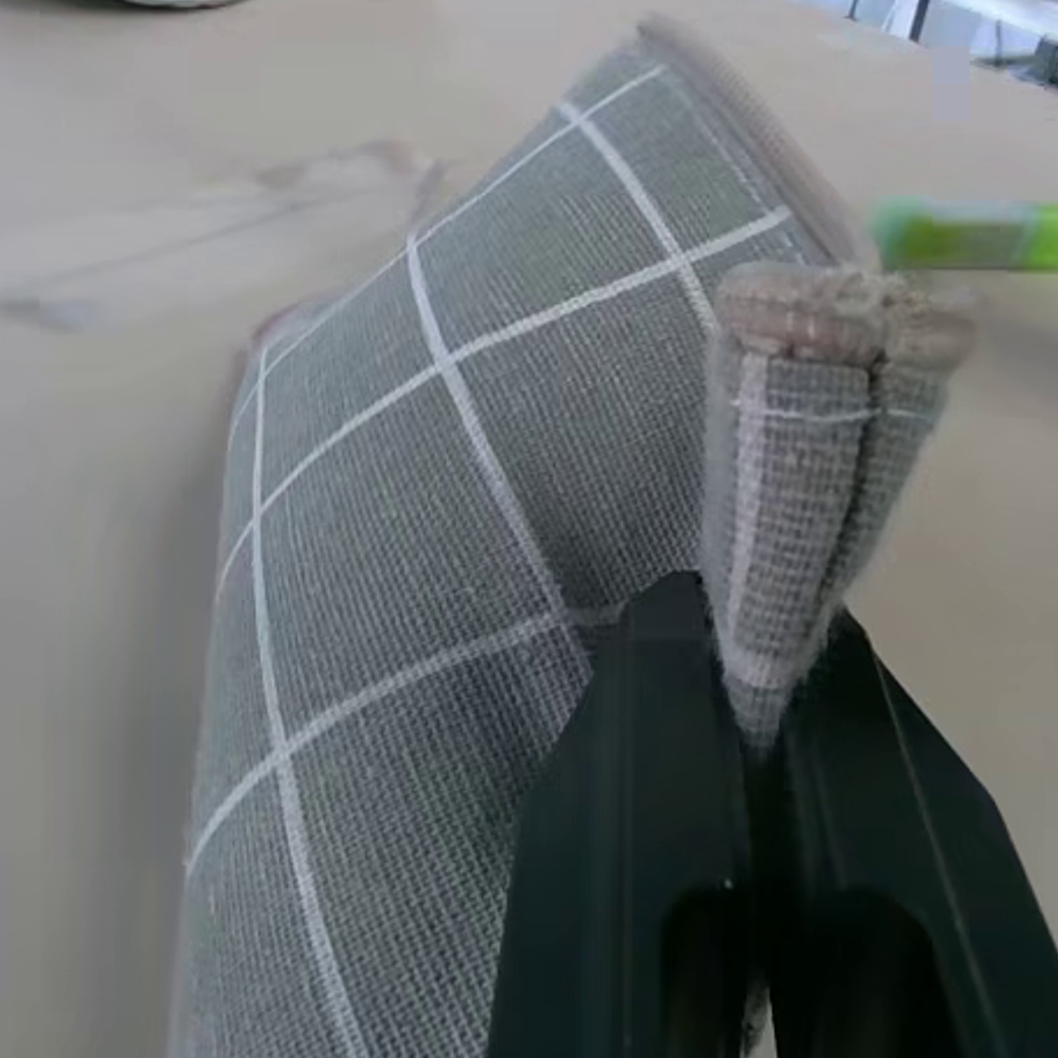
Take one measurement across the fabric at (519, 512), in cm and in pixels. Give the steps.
Real span ≈ 12.1 cm
Endpoints: (180, 971), (765, 181)
Span in pixels = √((765 - 180)² + (971 - 181)²) = 983 px
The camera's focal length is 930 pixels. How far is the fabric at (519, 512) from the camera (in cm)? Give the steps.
Distance = focal length × real span / span in pixels = 930 × 12.1 / 983 = 11.4 cm
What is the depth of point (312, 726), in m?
0.106
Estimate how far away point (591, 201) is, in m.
0.135
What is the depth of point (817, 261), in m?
0.114
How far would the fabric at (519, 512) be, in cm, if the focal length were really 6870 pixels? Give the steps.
Distance = focal length × real span / span in pixels = 6870 × 12.1 / 983 = 84.6 cm
